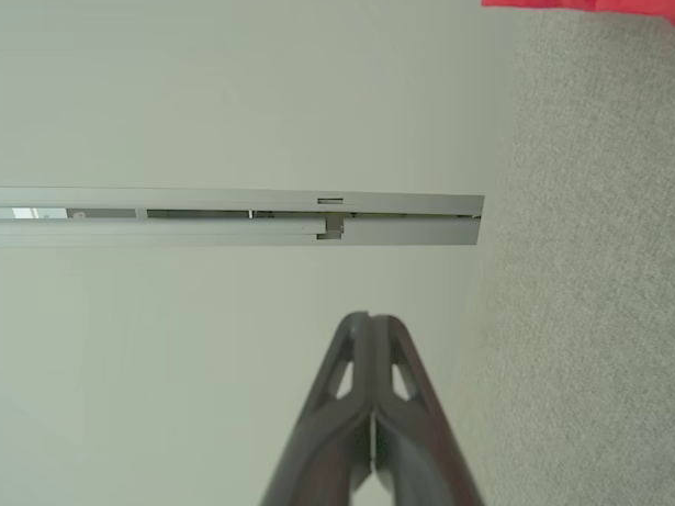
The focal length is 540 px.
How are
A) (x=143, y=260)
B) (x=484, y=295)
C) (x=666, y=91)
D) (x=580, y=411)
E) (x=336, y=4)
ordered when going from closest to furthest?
1. (x=666, y=91)
2. (x=580, y=411)
3. (x=484, y=295)
4. (x=336, y=4)
5. (x=143, y=260)

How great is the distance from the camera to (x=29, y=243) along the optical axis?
2.423 ft

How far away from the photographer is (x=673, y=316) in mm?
185

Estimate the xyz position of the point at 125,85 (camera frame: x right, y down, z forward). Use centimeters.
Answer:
(-25.8, -20.4, 67.8)

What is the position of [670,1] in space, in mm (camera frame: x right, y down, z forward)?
(85, -64, 137)

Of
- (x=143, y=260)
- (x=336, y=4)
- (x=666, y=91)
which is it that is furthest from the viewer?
(x=143, y=260)

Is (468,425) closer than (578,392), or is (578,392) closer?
(578,392)

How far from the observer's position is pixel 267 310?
792 mm

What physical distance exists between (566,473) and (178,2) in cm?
62.5

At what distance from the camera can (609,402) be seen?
222mm

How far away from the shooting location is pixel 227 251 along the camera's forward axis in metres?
0.754

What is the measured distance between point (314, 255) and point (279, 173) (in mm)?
122

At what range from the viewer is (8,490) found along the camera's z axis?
94.2 centimetres

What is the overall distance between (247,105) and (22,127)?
28.5cm

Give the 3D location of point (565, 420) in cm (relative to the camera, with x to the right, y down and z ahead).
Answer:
(11.2, 8.3, 25.9)

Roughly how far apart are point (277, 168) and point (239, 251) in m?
0.125

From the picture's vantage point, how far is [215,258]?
29.80 inches

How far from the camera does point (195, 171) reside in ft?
2.400

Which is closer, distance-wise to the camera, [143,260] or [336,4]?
[336,4]

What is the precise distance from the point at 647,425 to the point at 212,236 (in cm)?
62.3

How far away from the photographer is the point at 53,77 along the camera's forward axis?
2.202 feet

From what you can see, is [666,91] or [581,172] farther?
[581,172]

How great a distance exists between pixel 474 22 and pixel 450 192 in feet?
0.717
